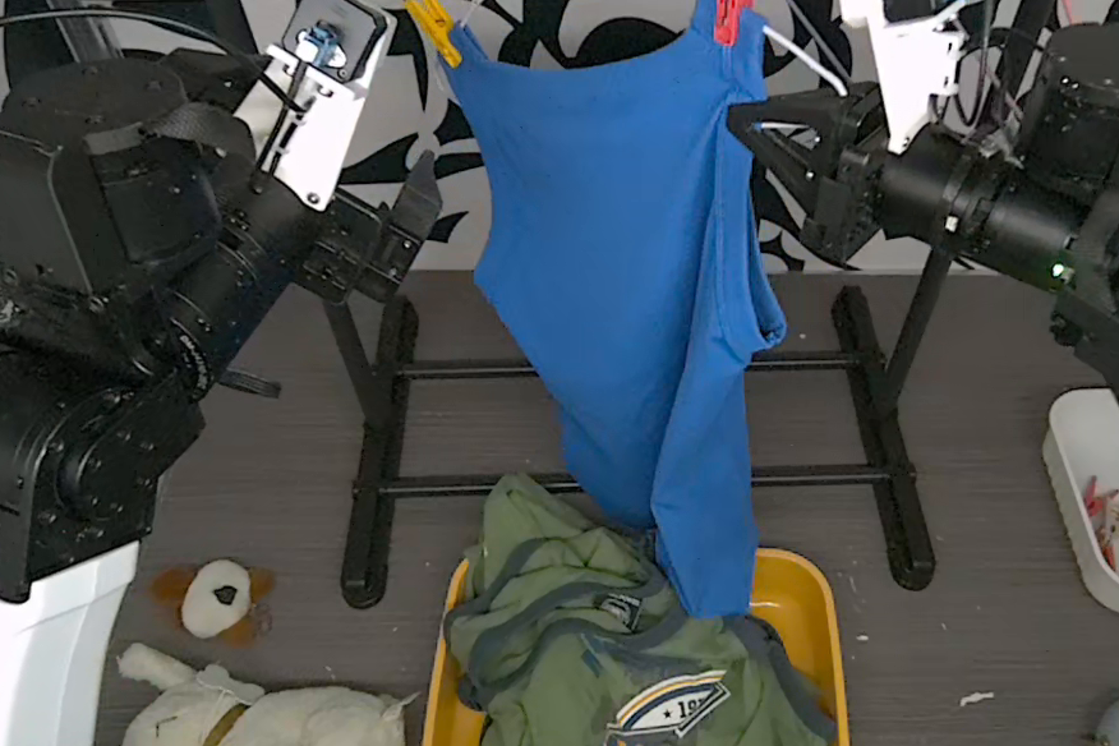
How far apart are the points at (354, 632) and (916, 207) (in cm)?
69.8
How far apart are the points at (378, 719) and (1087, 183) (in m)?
0.658
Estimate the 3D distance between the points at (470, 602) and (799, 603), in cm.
31.0
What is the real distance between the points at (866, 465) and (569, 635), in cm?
41.5
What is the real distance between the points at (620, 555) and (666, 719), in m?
0.148
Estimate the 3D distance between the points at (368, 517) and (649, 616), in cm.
32.4
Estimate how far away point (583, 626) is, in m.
0.814
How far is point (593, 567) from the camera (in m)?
0.855
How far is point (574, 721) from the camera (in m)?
0.799
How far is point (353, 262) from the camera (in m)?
0.465
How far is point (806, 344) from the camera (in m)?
1.174
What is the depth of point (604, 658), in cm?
80.7
